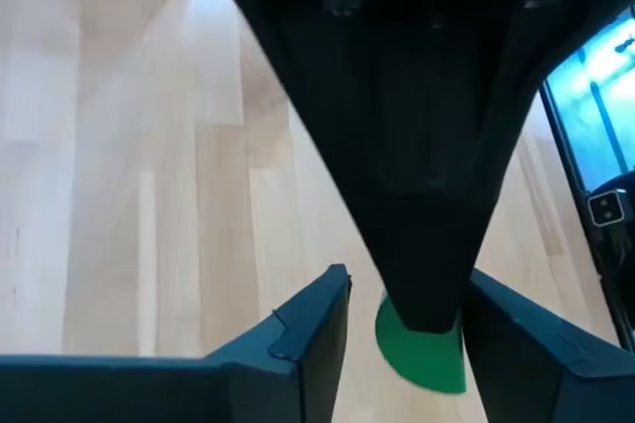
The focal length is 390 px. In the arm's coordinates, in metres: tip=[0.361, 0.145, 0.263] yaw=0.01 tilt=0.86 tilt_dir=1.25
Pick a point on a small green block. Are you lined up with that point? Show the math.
Small green block: pixel (417, 356)
Where the gripper would land, going straight down: (274, 367)
Error right in the picture ≈ 0.004 m
Error up in the picture ≈ -0.018 m (measured parallel to the ground, though from here the point appears above the landing spot)
Picture right, in the arm's axes = (cos(yaw), sin(yaw)) = (cos(0.01), sin(0.01)) = (1.000, 0.010)
Picture up, in the arm's axes = (-sin(yaw), cos(yaw)) = (-0.010, 1.000)
Move = error right × picture right + error up × picture up = 0.004 × (1.000, 0.010) + (-0.018) × (-0.010, 1.000) = (0.004, -0.018) m
Target = tip + move = (0.361, 0.145) + (0.004, -0.018) = (0.365, 0.127) m
Length of the move = √(0.004² + (-0.018)²) = 0.018 m
Lined up (within 0.02 m)? 0.018 < 0.02, so yes
